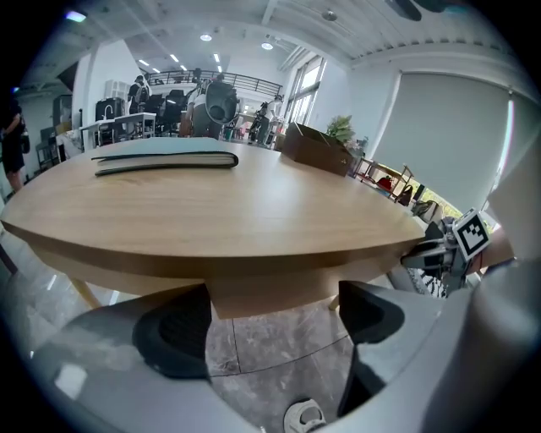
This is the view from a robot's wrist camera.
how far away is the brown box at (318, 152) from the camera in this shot 0.317 m.
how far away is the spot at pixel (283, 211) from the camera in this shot 0.087 m.
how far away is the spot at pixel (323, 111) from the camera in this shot 2.383 m.
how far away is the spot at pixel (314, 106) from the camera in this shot 2.689 m.
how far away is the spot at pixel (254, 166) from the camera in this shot 0.152 m.
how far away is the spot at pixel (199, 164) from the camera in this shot 0.105 m.
